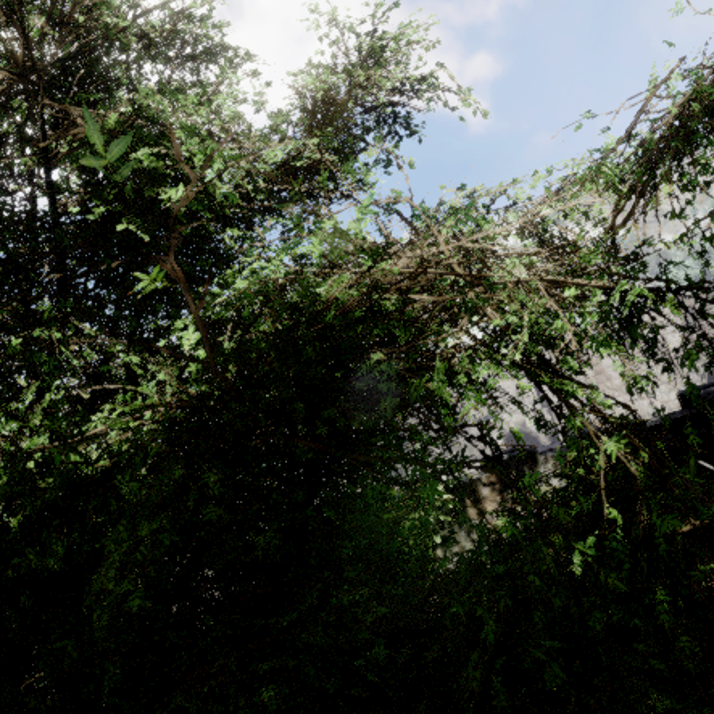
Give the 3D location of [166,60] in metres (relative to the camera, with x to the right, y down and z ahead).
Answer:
(-2.33, -3.64, 5.93)

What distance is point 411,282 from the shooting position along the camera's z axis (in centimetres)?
233

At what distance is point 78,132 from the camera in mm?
3628

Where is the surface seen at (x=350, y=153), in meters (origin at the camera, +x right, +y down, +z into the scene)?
(-0.07, -2.32, 5.63)

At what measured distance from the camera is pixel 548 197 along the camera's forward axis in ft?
18.7

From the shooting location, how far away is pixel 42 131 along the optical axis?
12.0 ft

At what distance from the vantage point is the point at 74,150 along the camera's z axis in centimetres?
383

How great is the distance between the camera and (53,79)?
186 inches

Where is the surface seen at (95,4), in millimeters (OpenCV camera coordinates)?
(-2333, -3157, 4271)

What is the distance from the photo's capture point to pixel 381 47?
5614 mm

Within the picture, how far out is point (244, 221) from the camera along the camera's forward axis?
520cm

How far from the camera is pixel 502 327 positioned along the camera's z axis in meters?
2.80
